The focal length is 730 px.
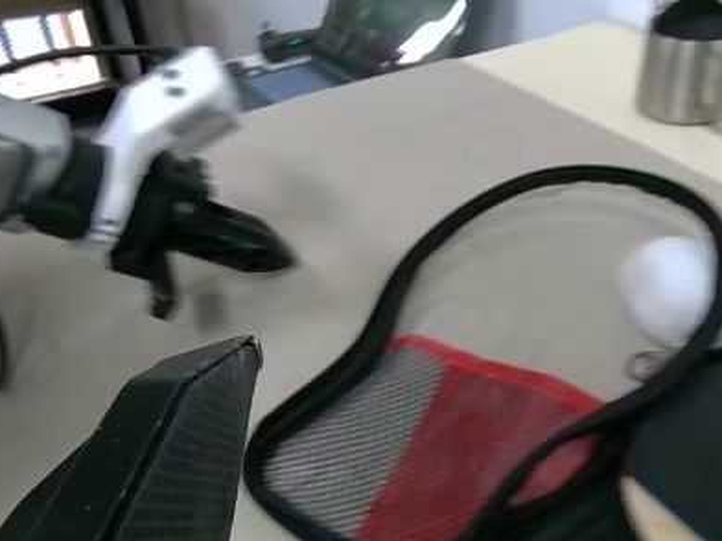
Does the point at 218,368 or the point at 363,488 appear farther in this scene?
the point at 363,488

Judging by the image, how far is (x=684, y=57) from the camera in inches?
22.10

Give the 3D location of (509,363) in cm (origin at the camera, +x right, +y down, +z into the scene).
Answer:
(7.2, 4.5, 34.9)

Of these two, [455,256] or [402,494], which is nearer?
[402,494]

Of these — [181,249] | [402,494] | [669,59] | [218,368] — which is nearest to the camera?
[218,368]

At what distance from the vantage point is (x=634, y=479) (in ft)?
0.917

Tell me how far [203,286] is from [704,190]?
0.335 meters

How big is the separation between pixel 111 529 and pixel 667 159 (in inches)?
21.16

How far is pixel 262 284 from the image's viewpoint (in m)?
0.429

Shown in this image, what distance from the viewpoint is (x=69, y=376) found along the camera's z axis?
37.9 centimetres

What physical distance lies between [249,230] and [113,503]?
36.3 centimetres

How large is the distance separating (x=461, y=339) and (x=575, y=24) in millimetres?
613

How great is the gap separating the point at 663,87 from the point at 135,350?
0.457m

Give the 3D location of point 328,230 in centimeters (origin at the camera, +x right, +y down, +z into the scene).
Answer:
(-2.0, -2.5, 47.3)

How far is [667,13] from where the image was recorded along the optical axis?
0.580m

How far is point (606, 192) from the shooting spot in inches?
18.52

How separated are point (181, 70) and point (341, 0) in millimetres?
880

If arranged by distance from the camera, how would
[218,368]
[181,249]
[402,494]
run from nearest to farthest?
[218,368]
[402,494]
[181,249]

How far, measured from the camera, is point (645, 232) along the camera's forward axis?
1.396 feet

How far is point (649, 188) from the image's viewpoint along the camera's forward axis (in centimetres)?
44.6

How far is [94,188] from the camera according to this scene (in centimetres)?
36.1

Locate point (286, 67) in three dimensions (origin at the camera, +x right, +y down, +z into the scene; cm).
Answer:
(-12.2, -33.9, 123.6)

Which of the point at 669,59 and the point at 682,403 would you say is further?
the point at 669,59
